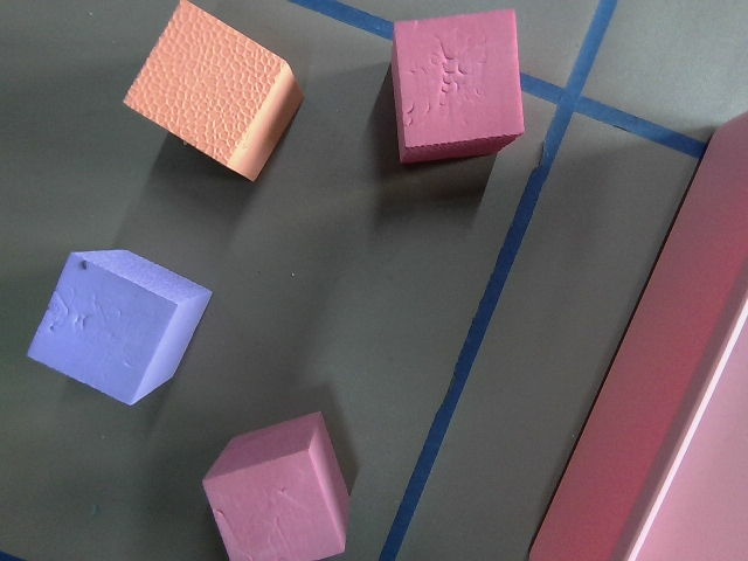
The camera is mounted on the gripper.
1. Tell me how wide the purple cube located at (120, 320) is. A rough figure will do.
77 millimetres
